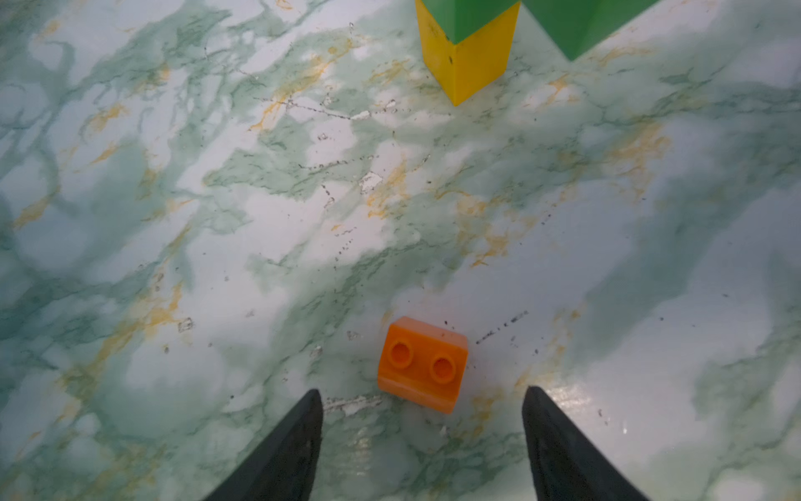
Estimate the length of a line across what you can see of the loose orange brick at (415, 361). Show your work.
Physical size ≈ 3.3 cm
Edge pixels: (382, 351), (462, 377)
Size in pixels = √((462 − 382)² + (377 − 351)²) = 84 px
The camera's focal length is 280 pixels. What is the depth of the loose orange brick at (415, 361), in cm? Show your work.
Depth = focal length × physical size / size in pixels = 280 × 3.3 / 84 = 11.0 cm
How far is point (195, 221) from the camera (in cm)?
16.0
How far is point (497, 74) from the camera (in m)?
0.15
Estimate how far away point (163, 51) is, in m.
0.18
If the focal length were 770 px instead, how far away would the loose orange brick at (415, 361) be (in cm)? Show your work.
Depth = focal length × physical size / size in pixels = 770 × 3.3 / 84 = 30.2 cm
